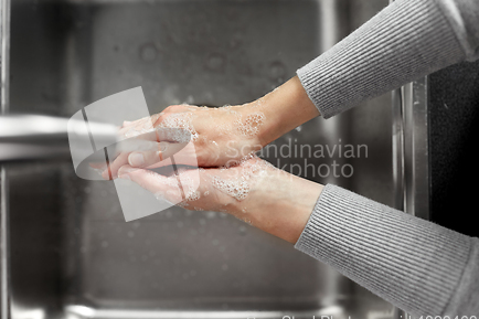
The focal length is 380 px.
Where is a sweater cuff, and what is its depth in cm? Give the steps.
Location: (385, 251)
Endpoints: (310, 218), (456, 284)
Span in pixels = √((456 − 310)² + (284 − 218)²) = 160 px
Actual span ≈ 15.5 cm
Depth = focal length × actual span / span in pixels = 380 × 15.5 / 160 = 36.8 cm
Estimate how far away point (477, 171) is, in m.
0.46
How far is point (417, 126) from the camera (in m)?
0.47
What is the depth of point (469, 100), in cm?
47.0
